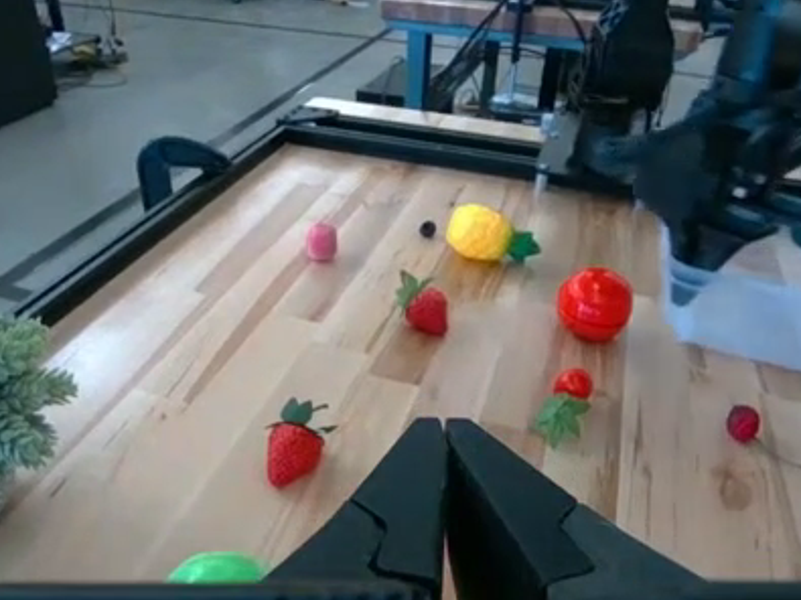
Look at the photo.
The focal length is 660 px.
Input: If I tell a helper to swap the strawberry @ <297, 442> with the yellow fruit @ <481, 234>, in which direction would they carry the strawberry @ <297, 442> across the image, right or left? Return JSON.
Output: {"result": "right"}
Input: From the camera's view, which side of the strawberry @ <297, 442> should I push, right or left, to slide it away from the yellow fruit @ <481, 234>? Return JSON.
Output: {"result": "right"}
Input: Suppose we store range-from-camera for the strawberry @ <297, 442> and the yellow fruit @ <481, 234>. Which gets the maximum of the two ranges, the yellow fruit @ <481, 234> or the strawberry @ <297, 442>? Return JSON.
Output: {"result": "the yellow fruit"}
Input: Would the lens need a longer focus distance for the yellow fruit @ <481, 234> than for the strawberry @ <297, 442>? Return JSON.
Output: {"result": "yes"}
